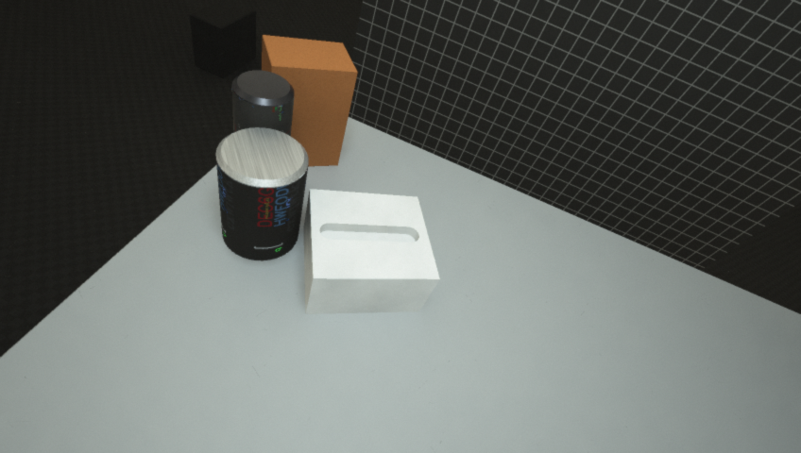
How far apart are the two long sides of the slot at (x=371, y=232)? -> 1.9 cm.
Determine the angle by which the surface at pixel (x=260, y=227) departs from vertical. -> 0°.
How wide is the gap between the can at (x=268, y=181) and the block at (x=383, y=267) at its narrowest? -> 0.6 cm.
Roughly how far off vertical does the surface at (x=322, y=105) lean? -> 0°.
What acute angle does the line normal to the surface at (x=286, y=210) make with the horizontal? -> 0°.
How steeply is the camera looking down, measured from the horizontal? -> 46°.
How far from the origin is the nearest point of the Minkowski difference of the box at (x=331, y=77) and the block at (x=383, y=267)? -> 9.7 cm.
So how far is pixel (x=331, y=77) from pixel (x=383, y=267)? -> 20.8 cm.
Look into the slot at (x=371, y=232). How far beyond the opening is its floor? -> 1.1 cm.
